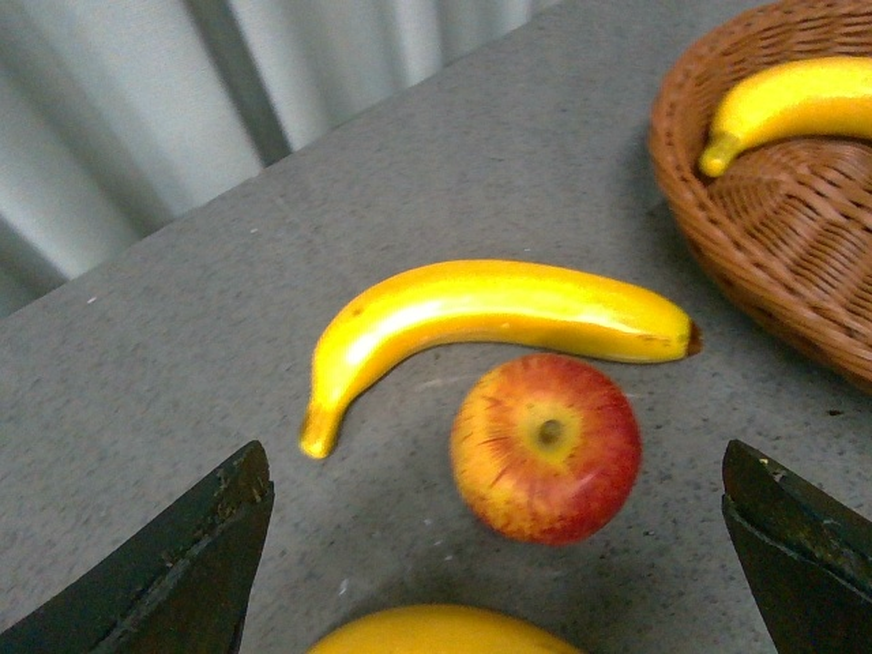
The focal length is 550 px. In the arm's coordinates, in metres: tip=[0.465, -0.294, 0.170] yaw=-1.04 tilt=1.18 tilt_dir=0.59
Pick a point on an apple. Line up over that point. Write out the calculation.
Apple: at (547, 442)
Where the gripper would land: (502, 606)
Error right in the image ≈ 0.020 m
Error up in the image ≈ 0.039 m
Image right, in the arm's axes = (cos(yaw), sin(yaw)) = (cos(-1.04), sin(-1.04)) = (0.506, -0.862)
Image up, in the arm's axes = (-sin(yaw), cos(yaw)) = (0.862, 0.506)
Move = error right × image right + error up × image up = 0.020 × (0.506, -0.862) + 0.039 × (0.862, 0.506) = (0.044, 0.002) m
New position = tip + move = (0.465, -0.294) + (0.044, 0.002) = (0.509, -0.292) m
Distance to move = √(0.044² + 0.002²) = 0.044 m
Lined up before the move (within 0.02 m)? 0.044 ≥ 0.02, so no
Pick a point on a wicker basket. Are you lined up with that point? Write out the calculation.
Wicker basket: at (777, 230)
Where the gripper would land: (502, 606)
Error right in the image ≈ 0.157 m
Error up in the image ≈ 0.173 m
Image right, in the arm's axes = (cos(yaw), sin(yaw)) = (cos(-1.04), sin(-1.04)) = (0.506, -0.862)
Image up, in the arm's axes = (-sin(yaw), cos(yaw)) = (0.862, 0.506)
Move = error right × image right + error up × image up = 0.157 × (0.506, -0.862) + 0.173 × (0.862, 0.506) = (0.229, -0.048) m
New position = tip + move = (0.465, -0.294) + (0.229, -0.048) = (0.694, -0.342) m
Distance to move = √(0.229² + (-0.048)²) = 0.234 m
Lined up (within 0.02 m)? 0.234 ≥ 0.02, so no
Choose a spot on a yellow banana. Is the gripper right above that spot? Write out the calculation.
Yellow banana: at (537, 305)
Where the gripper would land: (502, 606)
Error right in the image ≈ 0.025 m
Error up in the image ≈ 0.120 m
Image right, in the arm's axes = (cos(yaw), sin(yaw)) = (cos(-1.04), sin(-1.04)) = (0.506, -0.862)
Image up, in the arm's axes = (-sin(yaw), cos(yaw)) = (0.862, 0.506)
Move = error right × image right + error up × image up = 0.025 × (0.506, -0.862) + 0.120 × (0.862, 0.506) = (0.116, 0.039) m
New position = tip + move = (0.465, -0.294) + (0.116, 0.039) = (0.581, -0.255) m
Distance to move = √(0.116² + 0.039²) = 0.122 m
Lined up (within 0.02 m)? 0.122 ≥ 0.02, so no
